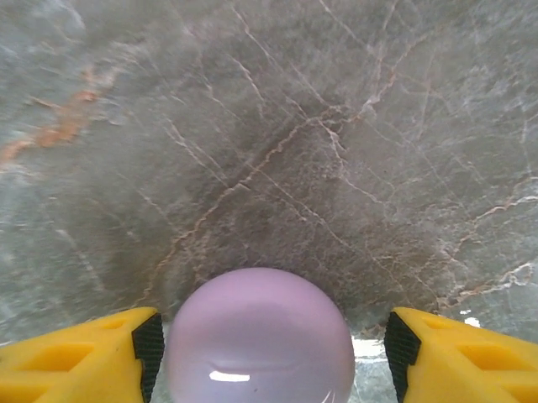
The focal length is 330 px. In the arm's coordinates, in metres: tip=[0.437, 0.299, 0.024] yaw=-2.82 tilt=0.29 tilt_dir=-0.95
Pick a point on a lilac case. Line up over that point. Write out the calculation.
Lilac case: pixel (259, 335)
Spot straight below the gripper: (273, 322)
Gap right in the picture ≈ -0.003 m
Gap up in the picture ≈ 0.005 m, after correcting for the viewing angle (in raw pixels, the point is below the landing spot)
Picture right, in the arm's axes = (cos(yaw), sin(yaw)) = (cos(-2.82), sin(-2.82)) = (-0.949, -0.316)
Picture up, in the arm's axes = (-sin(yaw), cos(yaw)) = (0.316, -0.949)
Move = gap right * picture right + gap up * picture up = -0.003 * (-0.949, -0.316) + 0.005 * (0.316, -0.949) = (0.004, -0.004) m
Target = tip + move = (0.437, 0.299) + (0.004, -0.004) = (0.441, 0.295) m
Distance to move = sqrt(0.004^2 + (-0.004)^2) = 0.006 m
Lined up before the move (within 0.02 m)? 0.006 < 0.02, so yes
